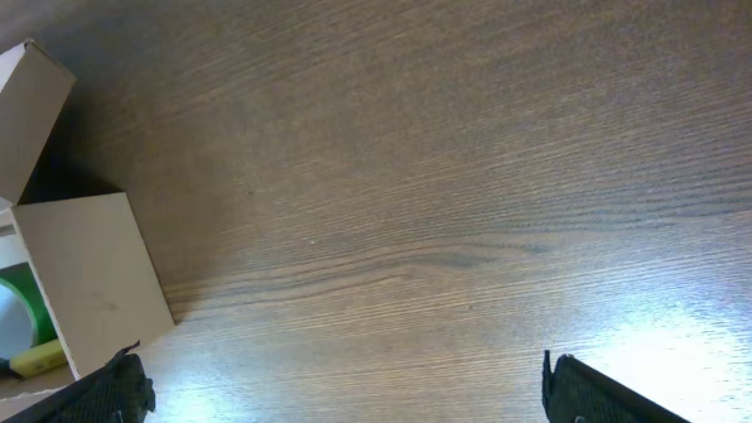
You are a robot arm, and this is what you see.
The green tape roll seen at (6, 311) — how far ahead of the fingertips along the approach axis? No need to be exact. 0.23 m
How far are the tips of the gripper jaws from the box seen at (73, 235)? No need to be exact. 0.30 m
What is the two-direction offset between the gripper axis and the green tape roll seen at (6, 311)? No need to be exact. 0.31 m left, then 0.15 m down
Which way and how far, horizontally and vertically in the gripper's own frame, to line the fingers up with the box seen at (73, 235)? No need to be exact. 0.21 m left, then 0.07 m down
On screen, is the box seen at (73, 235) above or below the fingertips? above
